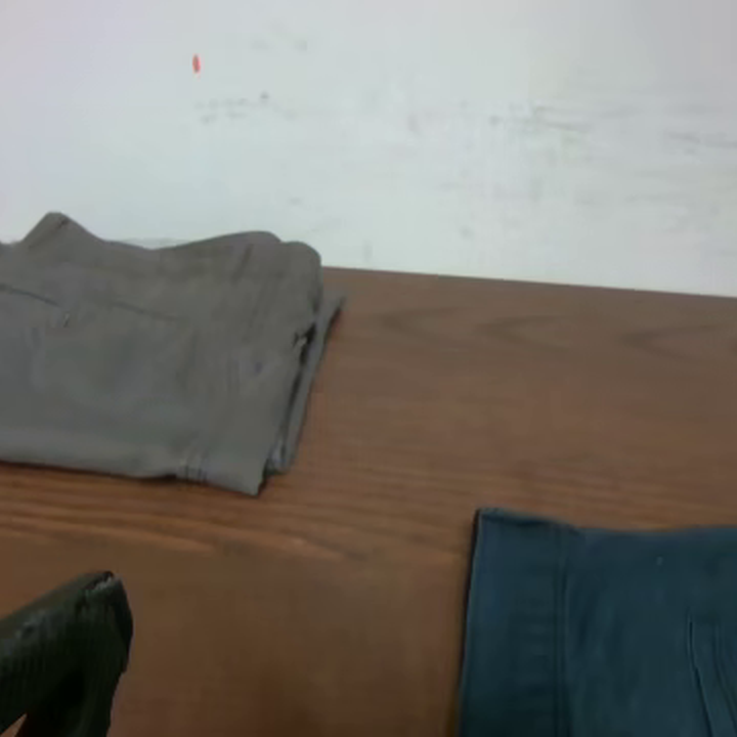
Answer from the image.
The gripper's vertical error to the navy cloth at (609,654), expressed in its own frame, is 16.0 centimetres down.
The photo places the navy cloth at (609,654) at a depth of 28.1 centimetres.
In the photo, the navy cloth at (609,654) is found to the right of the gripper.
